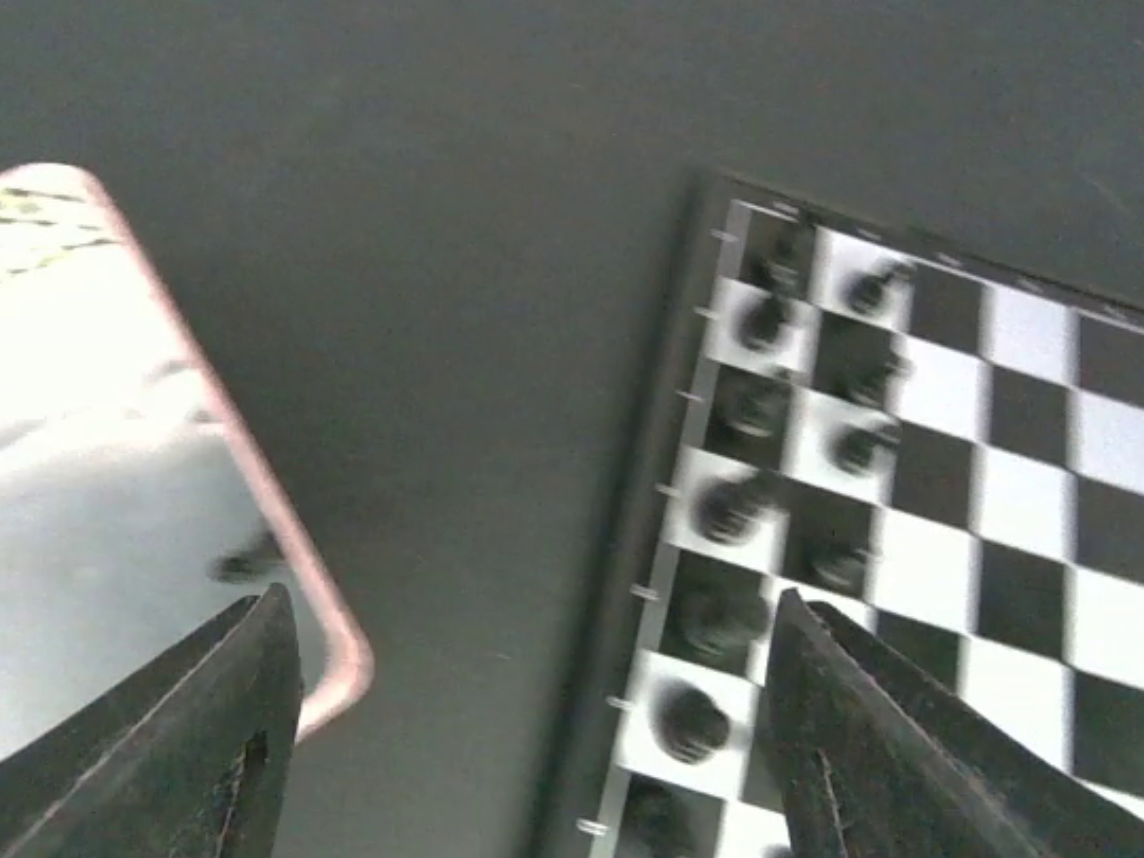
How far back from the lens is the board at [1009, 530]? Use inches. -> I'd estimate 10.3in.
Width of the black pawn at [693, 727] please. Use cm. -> Around 1.7cm across.
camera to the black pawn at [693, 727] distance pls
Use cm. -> The black pawn at [693, 727] sits about 22.6cm away.
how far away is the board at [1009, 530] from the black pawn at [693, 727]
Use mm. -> Estimated: 123mm.
